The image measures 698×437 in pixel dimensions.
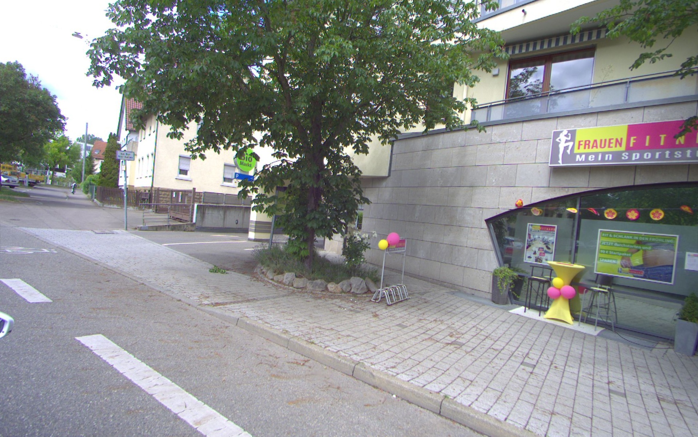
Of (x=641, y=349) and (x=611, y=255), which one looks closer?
(x=641, y=349)

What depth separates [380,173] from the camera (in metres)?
12.1

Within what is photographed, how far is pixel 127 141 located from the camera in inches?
1537

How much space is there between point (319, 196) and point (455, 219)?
3797mm

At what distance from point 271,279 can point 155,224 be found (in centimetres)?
1156

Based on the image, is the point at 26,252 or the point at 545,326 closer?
the point at 545,326

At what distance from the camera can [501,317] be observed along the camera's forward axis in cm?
715

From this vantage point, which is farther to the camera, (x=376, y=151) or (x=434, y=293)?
(x=376, y=151)

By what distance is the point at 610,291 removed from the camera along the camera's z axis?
23.5 feet

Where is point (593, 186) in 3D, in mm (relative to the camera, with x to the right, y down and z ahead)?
(4976, -818, 7364)

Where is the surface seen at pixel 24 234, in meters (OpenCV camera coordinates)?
(-9.35, 0.17, 10.29)

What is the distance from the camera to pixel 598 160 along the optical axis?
7.13m

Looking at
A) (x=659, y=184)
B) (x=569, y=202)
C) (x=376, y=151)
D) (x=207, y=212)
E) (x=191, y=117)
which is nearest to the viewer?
(x=659, y=184)

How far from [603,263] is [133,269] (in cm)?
977

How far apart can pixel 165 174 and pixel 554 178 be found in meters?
25.2

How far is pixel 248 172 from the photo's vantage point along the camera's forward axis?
15777mm

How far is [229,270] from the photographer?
30.1 ft

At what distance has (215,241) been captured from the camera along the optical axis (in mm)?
13931

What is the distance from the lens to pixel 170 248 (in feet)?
36.4

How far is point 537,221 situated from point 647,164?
222 cm

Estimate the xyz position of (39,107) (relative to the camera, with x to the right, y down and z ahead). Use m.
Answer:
(-17.38, -6.48, 20.03)

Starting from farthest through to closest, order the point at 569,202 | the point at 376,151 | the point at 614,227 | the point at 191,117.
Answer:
the point at 376,151 > the point at 191,117 > the point at 569,202 > the point at 614,227

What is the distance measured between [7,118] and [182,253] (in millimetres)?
16428
